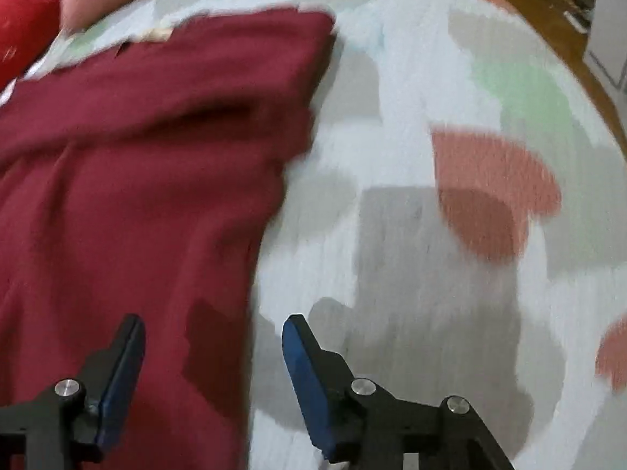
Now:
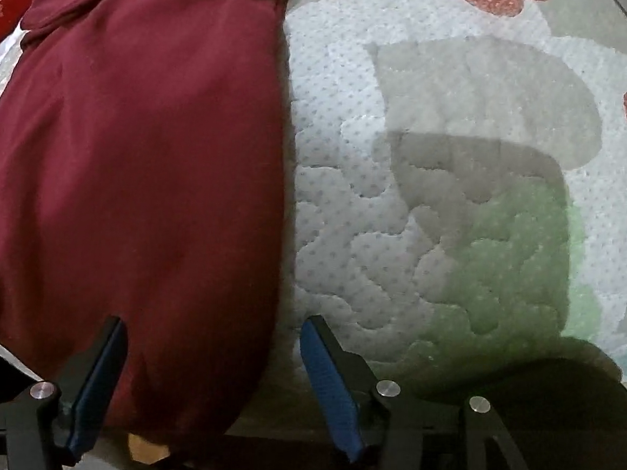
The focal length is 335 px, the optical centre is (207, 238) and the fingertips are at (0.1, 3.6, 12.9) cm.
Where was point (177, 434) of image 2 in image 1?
out of view
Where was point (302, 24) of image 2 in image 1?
[276, 290]
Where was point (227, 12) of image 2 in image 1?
[194, 250]
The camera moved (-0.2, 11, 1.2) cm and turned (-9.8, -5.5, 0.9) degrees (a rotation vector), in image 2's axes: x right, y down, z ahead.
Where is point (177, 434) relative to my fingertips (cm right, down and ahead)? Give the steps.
In image 1: out of view, so can't triangulate
Estimated depth ≈ 12.0 cm
Right of the camera ≈ -1.2 cm
Down from the camera ≈ 8.1 cm
From the fingertips = (right, down, depth) - fingertips = (-1.2, 8.1, 12.0) - (0.1, 3.6, 12.9) = (-1.3, 4.5, -0.9) cm
Would the fingertips close on that exact spot? no
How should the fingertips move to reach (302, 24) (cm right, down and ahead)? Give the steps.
In image 1: (276, 290)
Lens distortion: too large to triangulate
Estimated depth ≈ 14.6 cm
Right of the camera ≈ 5.1 cm
Down from the camera ≈ -11.4 cm
From the fingertips = (right, down, depth) - fingertips = (5.1, -11.4, 14.6) - (0.1, 3.6, 12.9) = (5.0, -15.0, 1.7) cm
Would the fingertips close on that exact spot? no
